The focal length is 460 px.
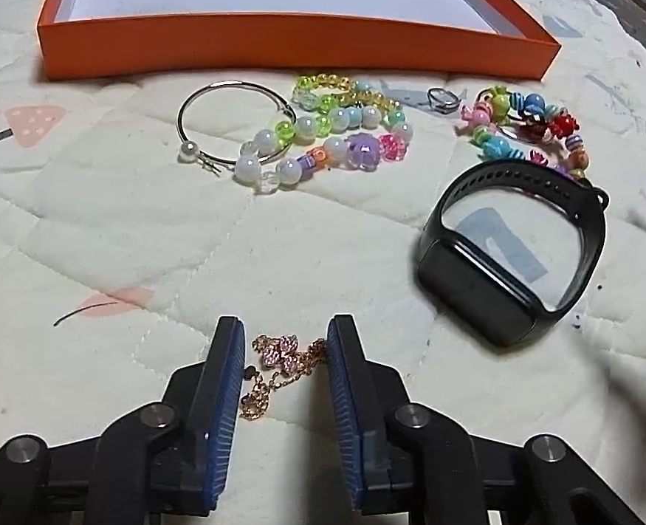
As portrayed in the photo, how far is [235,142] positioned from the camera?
17.2 cm

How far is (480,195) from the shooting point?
182 mm

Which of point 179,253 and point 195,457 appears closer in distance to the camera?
point 195,457

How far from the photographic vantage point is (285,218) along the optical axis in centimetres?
15.8

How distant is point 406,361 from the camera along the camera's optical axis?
13.7 cm

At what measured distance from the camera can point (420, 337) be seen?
0.468 feet

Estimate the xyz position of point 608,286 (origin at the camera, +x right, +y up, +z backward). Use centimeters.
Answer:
(12.4, -1.4, -16.9)

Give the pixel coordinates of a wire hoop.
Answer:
(227, 120)

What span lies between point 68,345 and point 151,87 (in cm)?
12.0

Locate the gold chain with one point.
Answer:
(279,371)

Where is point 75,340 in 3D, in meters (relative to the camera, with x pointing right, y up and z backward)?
(-0.072, -0.025, -0.119)

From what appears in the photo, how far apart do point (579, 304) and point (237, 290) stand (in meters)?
0.132

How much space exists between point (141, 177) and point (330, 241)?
0.072 metres

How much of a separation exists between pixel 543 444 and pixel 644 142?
27.2cm

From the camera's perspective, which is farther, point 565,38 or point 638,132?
point 565,38

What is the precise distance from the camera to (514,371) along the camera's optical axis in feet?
0.462

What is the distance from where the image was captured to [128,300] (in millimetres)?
129

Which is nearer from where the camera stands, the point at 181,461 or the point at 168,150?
the point at 181,461

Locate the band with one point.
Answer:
(512, 253)

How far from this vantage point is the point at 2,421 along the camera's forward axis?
0.327 ft
